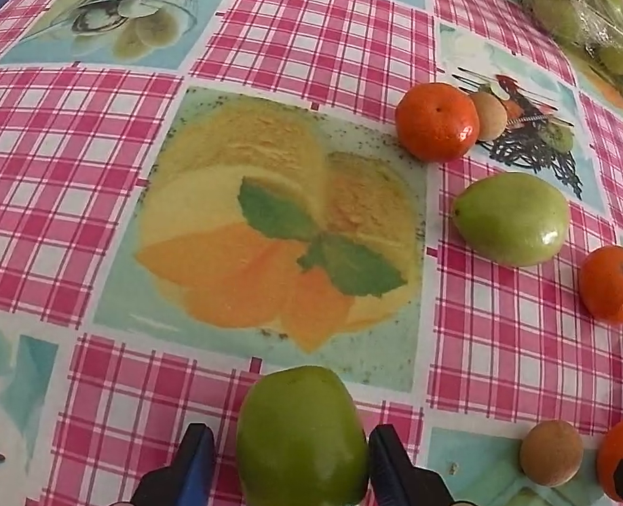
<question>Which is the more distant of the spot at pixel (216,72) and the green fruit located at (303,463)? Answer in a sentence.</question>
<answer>Comparing how far the spot at pixel (216,72) and the green fruit located at (303,463) are from the camera, the farther is the spot at pixel (216,72).</answer>
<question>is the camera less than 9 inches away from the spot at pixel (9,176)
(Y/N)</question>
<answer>Y</answer>
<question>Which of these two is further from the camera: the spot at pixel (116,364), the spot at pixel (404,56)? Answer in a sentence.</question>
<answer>Between the spot at pixel (116,364) and the spot at pixel (404,56), the one lying at greater depth is the spot at pixel (404,56).</answer>
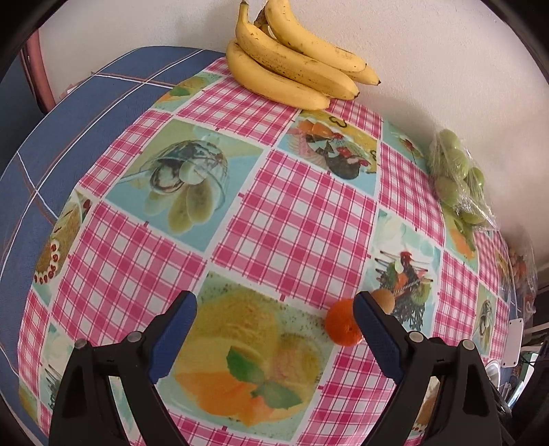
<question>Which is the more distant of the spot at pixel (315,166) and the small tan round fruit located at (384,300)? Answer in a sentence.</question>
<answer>Comparing how far the spot at pixel (315,166) and the small tan round fruit located at (384,300) are from the camera, the farther is the spot at pixel (315,166).</answer>
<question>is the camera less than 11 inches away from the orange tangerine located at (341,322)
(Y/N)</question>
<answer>Y</answer>
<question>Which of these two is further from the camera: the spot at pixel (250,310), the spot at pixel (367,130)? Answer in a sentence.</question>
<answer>Between the spot at pixel (250,310) and the spot at pixel (367,130), the one lying at greater depth is the spot at pixel (367,130).</answer>
